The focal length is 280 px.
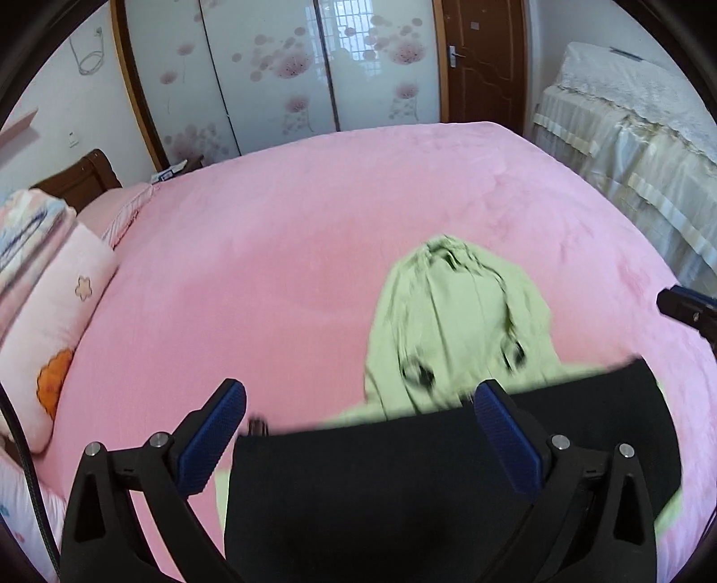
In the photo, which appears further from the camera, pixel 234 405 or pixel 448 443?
pixel 448 443

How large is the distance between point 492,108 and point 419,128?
1.771 m

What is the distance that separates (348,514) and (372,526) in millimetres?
27

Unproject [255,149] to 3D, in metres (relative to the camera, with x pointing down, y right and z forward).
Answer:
(-1.097, -0.718, 1.631)

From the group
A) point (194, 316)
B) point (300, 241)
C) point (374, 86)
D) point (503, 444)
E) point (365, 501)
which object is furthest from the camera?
point (374, 86)

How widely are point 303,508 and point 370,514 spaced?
0.222 feet

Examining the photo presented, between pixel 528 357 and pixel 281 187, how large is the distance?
738 millimetres

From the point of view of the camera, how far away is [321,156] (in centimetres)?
85.2

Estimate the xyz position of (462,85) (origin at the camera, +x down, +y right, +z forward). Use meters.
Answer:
(-1.950, 0.944, 1.746)

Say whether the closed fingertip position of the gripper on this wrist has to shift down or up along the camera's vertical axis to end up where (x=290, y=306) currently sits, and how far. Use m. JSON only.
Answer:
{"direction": "up", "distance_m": 0.032}

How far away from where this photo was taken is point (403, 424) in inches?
10.40

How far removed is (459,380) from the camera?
0.977 feet

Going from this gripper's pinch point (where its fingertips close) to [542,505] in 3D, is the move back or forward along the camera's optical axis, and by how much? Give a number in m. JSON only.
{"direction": "back", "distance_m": 0.089}

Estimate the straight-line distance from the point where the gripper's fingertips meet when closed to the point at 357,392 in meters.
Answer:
0.197

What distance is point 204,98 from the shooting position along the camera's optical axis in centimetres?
126.6

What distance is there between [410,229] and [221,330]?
38.5 centimetres

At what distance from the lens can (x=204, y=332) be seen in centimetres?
40.8

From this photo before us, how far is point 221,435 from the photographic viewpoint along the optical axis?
8.5cm

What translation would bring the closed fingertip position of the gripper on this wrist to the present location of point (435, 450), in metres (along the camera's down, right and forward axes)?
(0.110, 0.079, 0.110)

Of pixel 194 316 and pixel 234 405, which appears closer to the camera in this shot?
pixel 234 405

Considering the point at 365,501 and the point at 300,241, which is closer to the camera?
the point at 365,501

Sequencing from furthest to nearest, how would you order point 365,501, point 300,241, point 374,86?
point 374,86 → point 300,241 → point 365,501

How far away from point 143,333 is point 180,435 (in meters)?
0.513

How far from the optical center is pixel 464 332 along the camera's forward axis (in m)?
0.314

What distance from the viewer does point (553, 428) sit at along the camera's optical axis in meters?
0.222

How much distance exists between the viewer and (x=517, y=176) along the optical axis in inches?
24.50

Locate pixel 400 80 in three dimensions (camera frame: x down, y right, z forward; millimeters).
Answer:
(-1434, 282, 1322)
